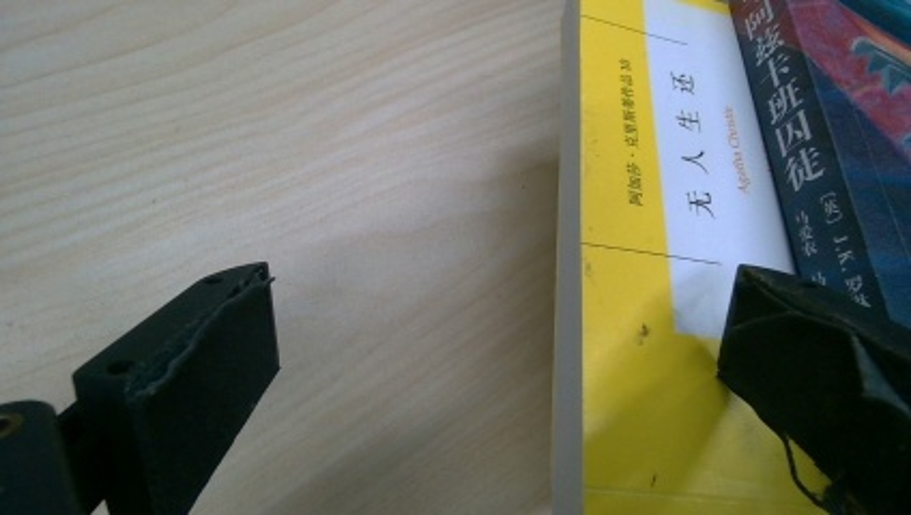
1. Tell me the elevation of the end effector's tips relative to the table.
1.4 inches
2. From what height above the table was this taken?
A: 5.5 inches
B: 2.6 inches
A: 5.5 inches
